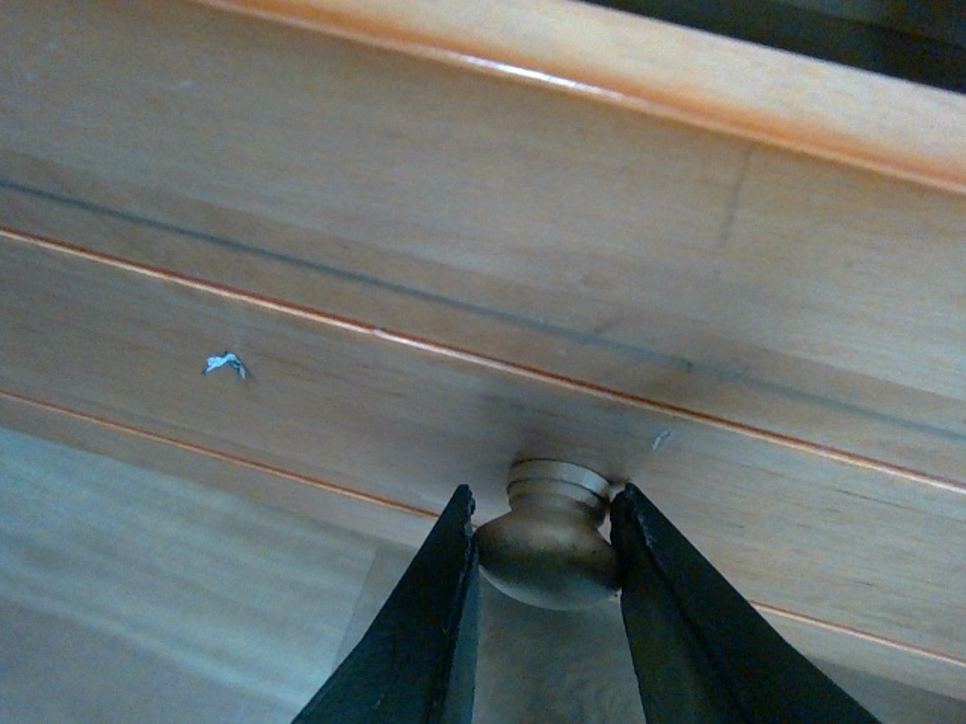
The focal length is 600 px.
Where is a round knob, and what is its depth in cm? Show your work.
Location: (545, 554)
Opposite edges: (547, 460), (547, 607)
Size in pixels = 607 − 460 = 147 px
Actual size ≈ 2.1 cm
Depth = focal length × actual size ÷ size in pixels = 600 × 2.1 ÷ 147 = 8.6 cm
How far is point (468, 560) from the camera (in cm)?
7.8
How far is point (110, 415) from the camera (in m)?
0.132
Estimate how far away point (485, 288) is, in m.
0.067
